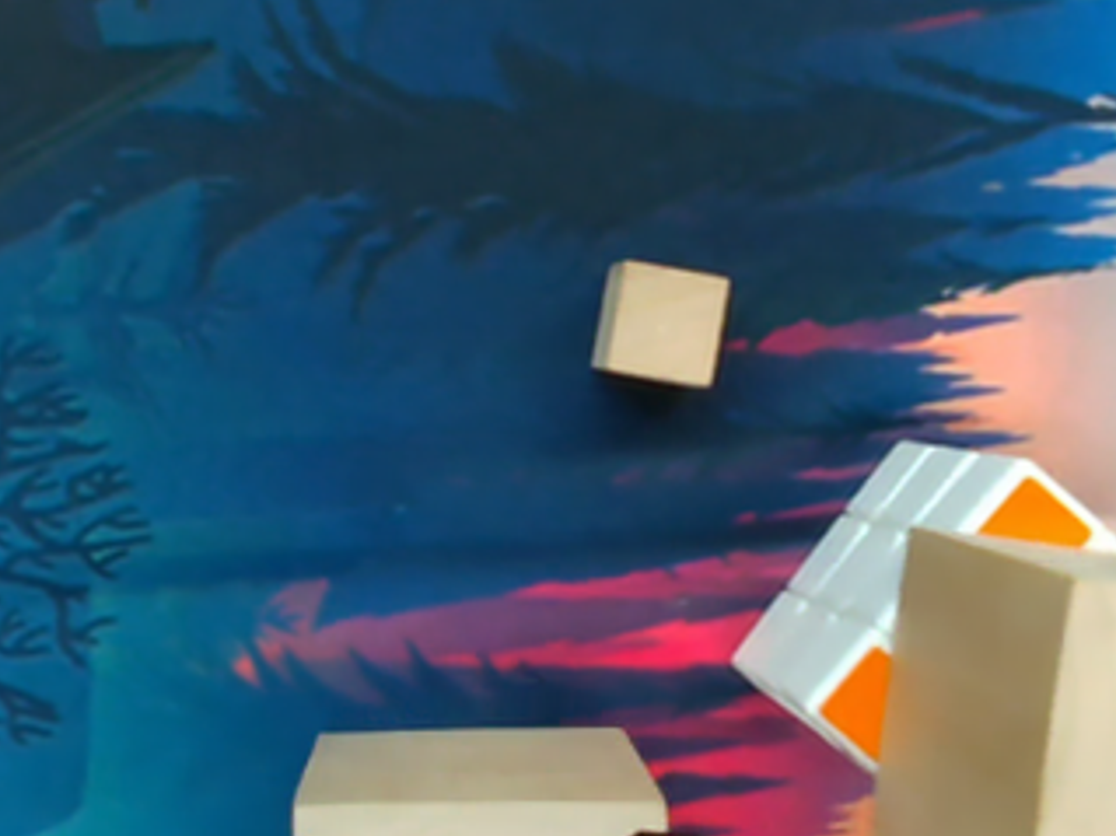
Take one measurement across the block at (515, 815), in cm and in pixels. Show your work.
Real size ≈ 5.8 cm
Edge pixels: (291, 822), (665, 811)
Apparent size = √((665 - 291)² + (822 - 811)²) = 374 px
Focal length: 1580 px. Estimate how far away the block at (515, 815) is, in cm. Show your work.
Distance from the camera = focal length × real size / apparent size = 1580 × 5.8 / 374 = 24.5 cm
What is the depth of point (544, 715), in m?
0.309
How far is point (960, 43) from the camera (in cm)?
30.7
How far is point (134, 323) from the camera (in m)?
0.299
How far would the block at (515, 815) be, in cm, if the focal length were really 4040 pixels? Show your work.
Distance from the camera = focal length × real size / apparent size = 4040 × 5.8 / 374 = 62.7 cm
